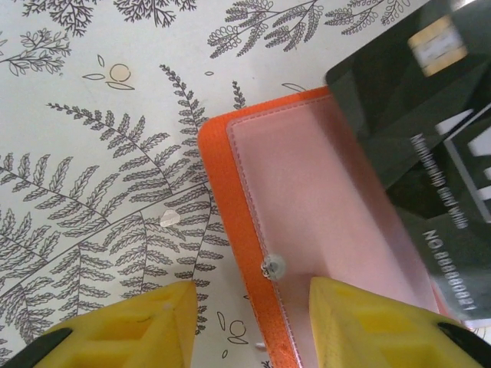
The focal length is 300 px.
In the wrist camera view, aligning the jaws with the card holder at pixel 304,205 takes a move of 1.7 cm right and 2.2 cm up.
The card holder at pixel 304,205 appears at a camera distance of 10.0 cm.
